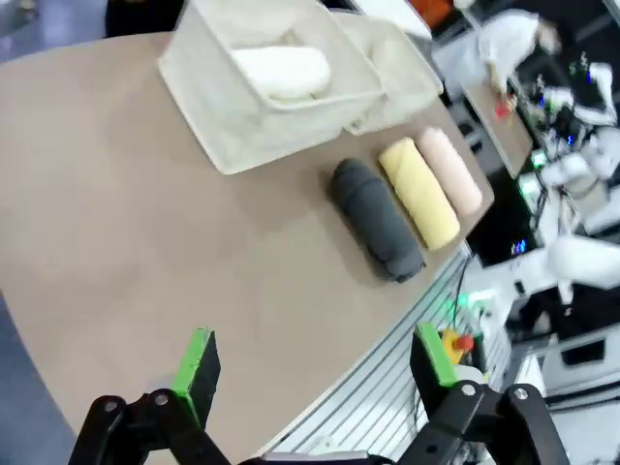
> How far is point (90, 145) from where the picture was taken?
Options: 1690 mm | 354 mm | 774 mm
354 mm
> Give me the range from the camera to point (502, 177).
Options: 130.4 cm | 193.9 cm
193.9 cm
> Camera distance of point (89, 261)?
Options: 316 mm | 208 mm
316 mm
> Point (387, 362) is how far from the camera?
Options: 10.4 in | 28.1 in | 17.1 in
28.1 in
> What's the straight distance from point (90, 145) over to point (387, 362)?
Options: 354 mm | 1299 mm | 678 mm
678 mm
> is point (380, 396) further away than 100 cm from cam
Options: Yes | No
No
